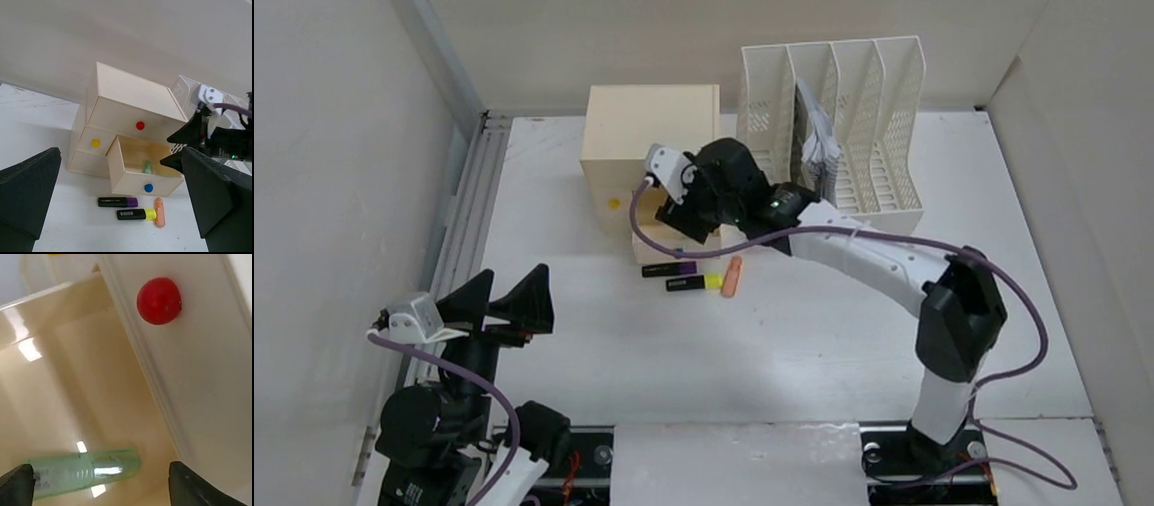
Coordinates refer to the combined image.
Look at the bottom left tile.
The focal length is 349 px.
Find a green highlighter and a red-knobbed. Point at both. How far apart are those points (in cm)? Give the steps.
Green highlighter: at (86, 471), depth ≈ 23.8 cm
Red-knobbed: at (160, 301), depth ≈ 14.0 cm
Offset across the image ≈ 9.0 cm
Depth offset = 23.8 − 14.0 = 9.8 cm
Straight-line distance = √(offset across the image² + depth offset²) = √(9.0² + 9.8²) = 13.3 cm
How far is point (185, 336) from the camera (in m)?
0.15
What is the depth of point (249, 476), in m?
0.14
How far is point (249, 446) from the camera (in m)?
0.14
